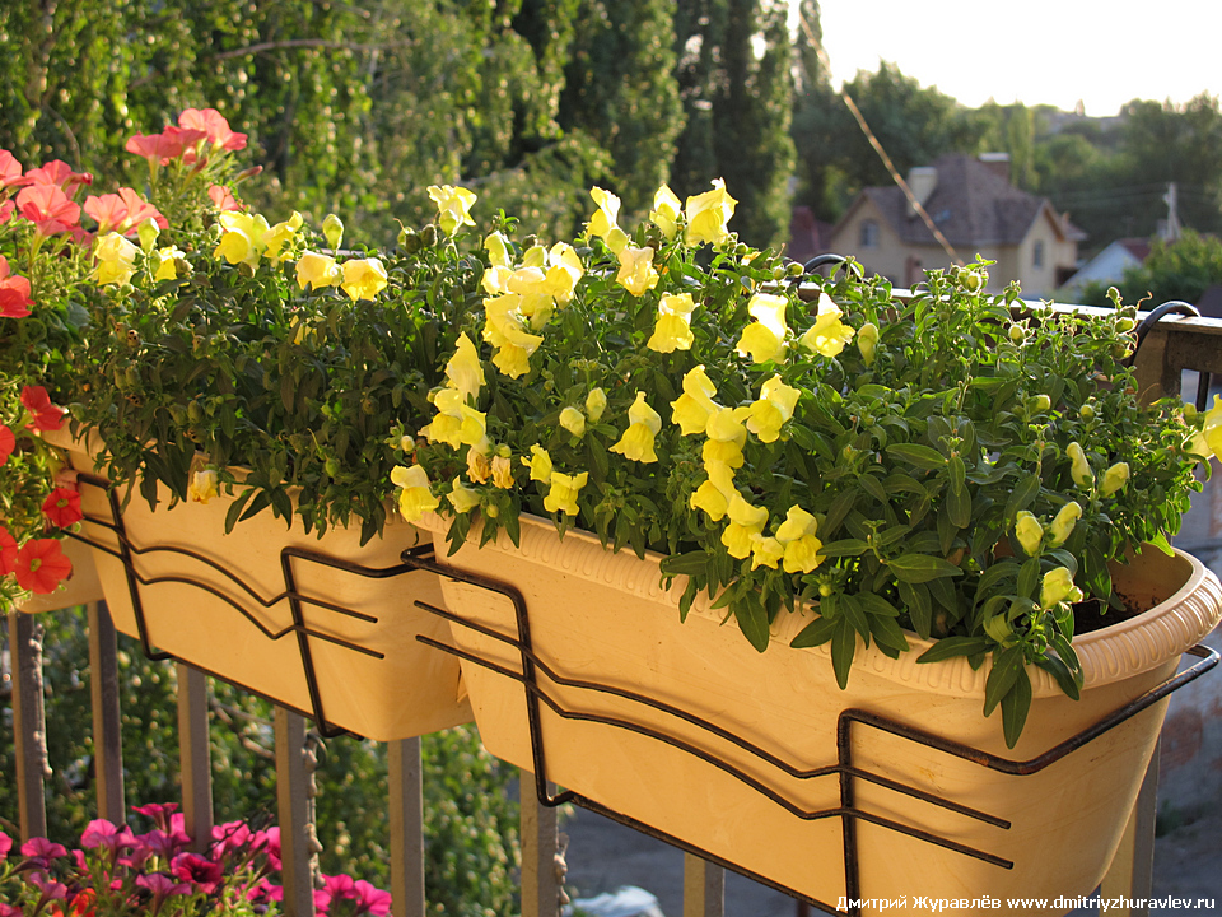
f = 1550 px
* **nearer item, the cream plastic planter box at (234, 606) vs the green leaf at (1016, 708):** The green leaf
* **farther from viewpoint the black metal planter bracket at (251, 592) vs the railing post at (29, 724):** The railing post
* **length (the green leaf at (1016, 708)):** 5 cm
